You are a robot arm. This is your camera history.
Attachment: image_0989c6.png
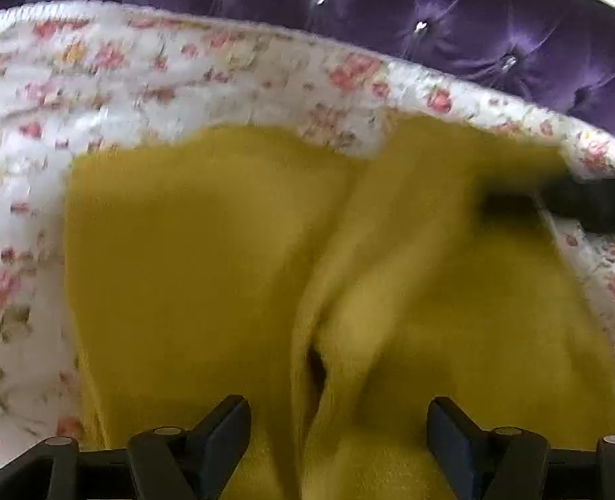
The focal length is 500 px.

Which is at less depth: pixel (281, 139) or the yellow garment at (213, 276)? yellow garment at (213, 276)
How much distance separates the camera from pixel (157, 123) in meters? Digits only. 0.278
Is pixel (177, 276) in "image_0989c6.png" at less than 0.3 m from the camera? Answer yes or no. yes
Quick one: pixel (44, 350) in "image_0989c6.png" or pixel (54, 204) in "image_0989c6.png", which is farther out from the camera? pixel (54, 204) in "image_0989c6.png"
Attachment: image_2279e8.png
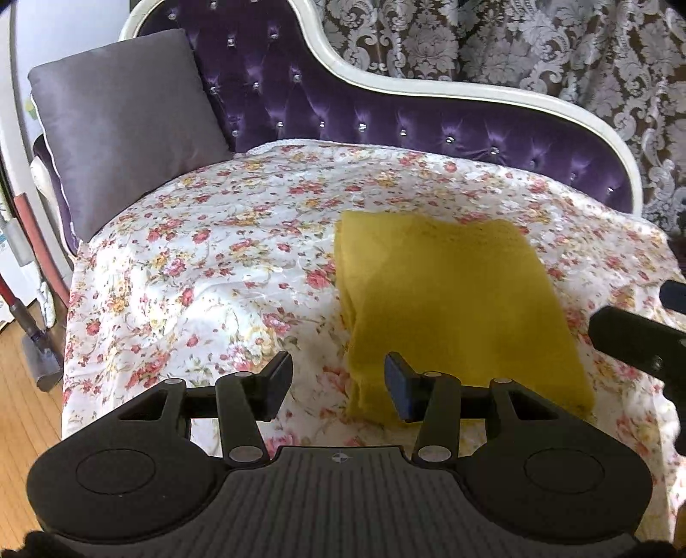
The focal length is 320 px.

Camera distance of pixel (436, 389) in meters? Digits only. 0.093
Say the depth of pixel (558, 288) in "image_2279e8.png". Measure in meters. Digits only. 0.293
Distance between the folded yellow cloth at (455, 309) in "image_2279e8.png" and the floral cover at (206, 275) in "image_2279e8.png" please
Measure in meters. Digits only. 0.236
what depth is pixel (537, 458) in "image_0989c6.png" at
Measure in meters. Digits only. 0.080
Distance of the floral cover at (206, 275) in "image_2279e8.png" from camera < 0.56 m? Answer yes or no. yes
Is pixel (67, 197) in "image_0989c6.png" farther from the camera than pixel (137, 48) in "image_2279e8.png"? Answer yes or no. no
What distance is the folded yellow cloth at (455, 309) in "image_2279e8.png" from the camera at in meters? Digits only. 0.239
